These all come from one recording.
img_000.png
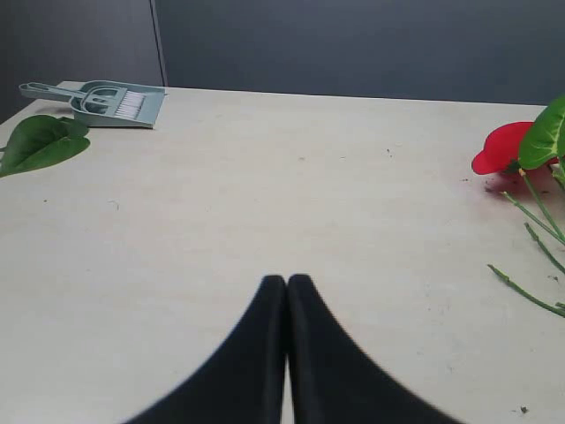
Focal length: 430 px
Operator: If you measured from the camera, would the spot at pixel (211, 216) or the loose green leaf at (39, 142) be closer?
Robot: spot at pixel (211, 216)
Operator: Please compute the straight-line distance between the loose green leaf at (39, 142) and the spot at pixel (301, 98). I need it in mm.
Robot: 351
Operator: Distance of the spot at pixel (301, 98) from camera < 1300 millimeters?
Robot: Yes.
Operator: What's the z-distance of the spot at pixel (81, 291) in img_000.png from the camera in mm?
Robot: 335
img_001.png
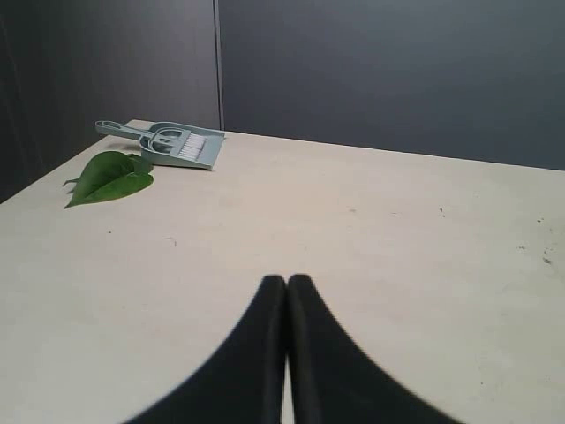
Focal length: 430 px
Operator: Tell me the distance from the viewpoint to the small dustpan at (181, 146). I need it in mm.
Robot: 634
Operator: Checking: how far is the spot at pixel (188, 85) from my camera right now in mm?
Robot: 1035
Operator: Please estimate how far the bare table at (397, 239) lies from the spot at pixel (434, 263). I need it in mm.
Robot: 48
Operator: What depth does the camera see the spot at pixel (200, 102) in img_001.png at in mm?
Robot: 1050
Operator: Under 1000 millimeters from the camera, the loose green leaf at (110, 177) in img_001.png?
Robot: Yes.
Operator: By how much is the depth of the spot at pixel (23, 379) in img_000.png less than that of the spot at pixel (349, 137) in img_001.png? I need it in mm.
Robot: 723
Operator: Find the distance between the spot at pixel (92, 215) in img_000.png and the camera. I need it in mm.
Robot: 412
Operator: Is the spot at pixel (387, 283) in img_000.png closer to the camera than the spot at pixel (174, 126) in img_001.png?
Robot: Yes.
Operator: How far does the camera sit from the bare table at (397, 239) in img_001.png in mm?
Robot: 473
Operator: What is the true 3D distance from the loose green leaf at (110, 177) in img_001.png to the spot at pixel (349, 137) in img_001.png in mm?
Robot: 590
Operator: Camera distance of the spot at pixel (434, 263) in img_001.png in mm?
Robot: 440
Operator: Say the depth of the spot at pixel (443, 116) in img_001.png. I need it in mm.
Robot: 918
